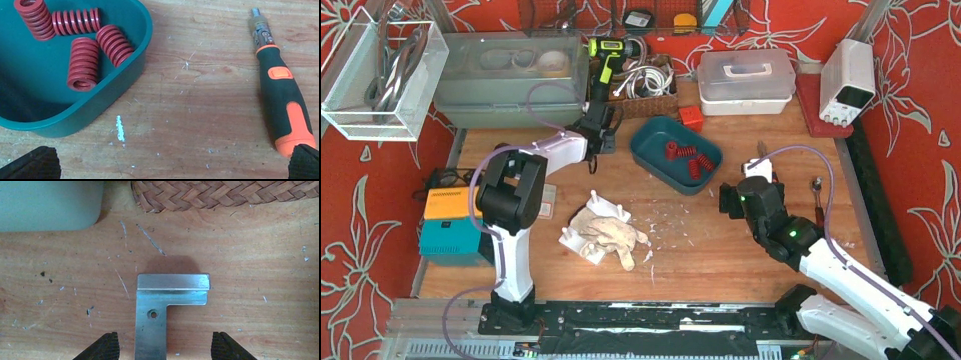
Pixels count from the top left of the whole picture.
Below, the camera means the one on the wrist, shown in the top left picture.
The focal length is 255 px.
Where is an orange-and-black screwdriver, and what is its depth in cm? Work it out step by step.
Position in the image: (282, 97)
Edge pixels: (260, 85), (293, 76)
Apparent span = √((293 - 260)² + (85 - 76)²) = 34 px
True span ≈ 3.3 cm
Distance from the camera = focal length × true span / apparent span = 255 × 3.3 / 34 = 24.8 cm
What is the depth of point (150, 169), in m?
0.235
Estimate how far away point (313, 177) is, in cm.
7.9
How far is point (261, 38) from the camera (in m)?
0.294
